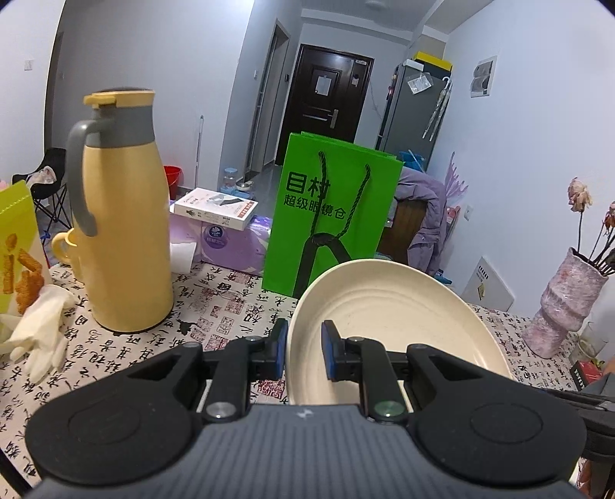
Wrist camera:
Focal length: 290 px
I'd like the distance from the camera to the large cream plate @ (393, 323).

202 mm.

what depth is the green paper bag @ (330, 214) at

429 mm.

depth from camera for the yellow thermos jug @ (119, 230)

270 mm.

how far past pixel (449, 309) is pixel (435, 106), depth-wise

2185 mm.

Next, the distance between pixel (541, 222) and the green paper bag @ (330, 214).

1140 mm.

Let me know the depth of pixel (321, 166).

400 mm.

